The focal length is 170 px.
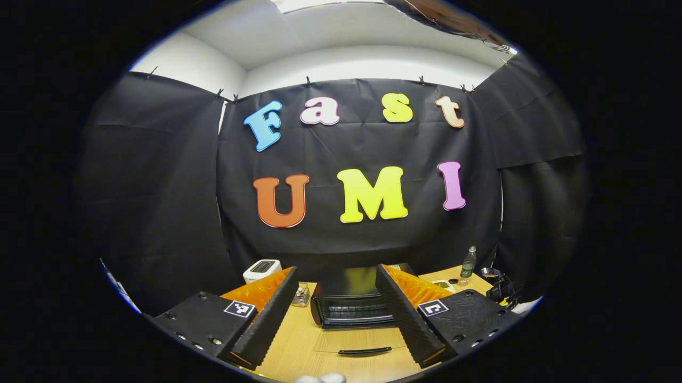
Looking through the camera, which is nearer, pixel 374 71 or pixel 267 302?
pixel 267 302

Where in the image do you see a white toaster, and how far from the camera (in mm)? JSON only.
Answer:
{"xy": [262, 270], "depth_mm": 554}

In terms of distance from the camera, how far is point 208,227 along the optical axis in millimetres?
654

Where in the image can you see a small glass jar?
(301, 296)

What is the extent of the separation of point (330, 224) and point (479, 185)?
2.779 feet

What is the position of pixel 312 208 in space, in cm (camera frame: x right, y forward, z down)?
(-11.9, 76.6, 6.8)

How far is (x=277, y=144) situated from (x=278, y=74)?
2.441ft

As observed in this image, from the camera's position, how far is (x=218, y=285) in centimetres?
61.7

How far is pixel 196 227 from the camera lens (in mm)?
585

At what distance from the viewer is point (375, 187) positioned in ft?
2.503

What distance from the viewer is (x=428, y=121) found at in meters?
0.756

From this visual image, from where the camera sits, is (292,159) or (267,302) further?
(292,159)

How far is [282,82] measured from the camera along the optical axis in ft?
2.847

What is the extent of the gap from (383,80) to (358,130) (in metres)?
0.469

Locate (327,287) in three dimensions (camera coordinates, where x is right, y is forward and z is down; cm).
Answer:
(-3.0, 41.2, 29.3)

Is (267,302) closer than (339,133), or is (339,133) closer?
(267,302)

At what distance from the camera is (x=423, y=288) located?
3.47 inches

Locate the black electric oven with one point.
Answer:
(349, 303)

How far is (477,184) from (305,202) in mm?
929

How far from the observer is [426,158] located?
746mm
